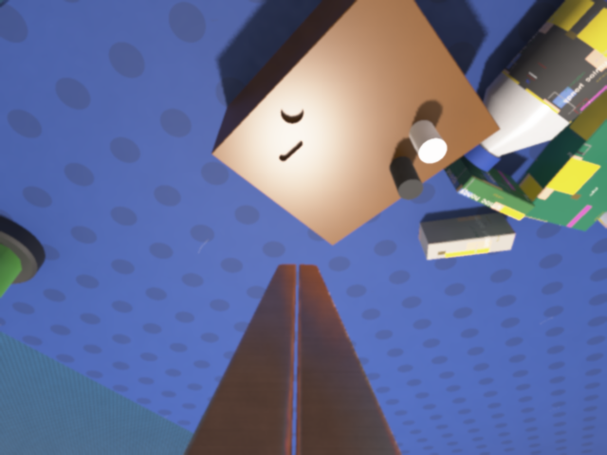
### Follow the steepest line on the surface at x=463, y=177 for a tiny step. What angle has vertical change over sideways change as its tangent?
about 89°

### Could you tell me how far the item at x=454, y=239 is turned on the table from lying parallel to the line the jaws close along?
about 10°

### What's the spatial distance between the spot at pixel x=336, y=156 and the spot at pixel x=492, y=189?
about 14.5 centimetres

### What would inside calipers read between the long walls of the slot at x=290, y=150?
about 0.6 centimetres

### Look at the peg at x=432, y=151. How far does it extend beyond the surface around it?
about 2.5 centimetres

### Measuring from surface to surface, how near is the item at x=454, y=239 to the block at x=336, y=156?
about 9.9 centimetres

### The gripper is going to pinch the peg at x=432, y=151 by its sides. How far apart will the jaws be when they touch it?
about 1.6 centimetres

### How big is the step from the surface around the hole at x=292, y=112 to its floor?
about 0.6 centimetres

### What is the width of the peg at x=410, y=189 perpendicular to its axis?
about 1.5 centimetres

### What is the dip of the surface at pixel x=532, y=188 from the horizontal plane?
about 90°

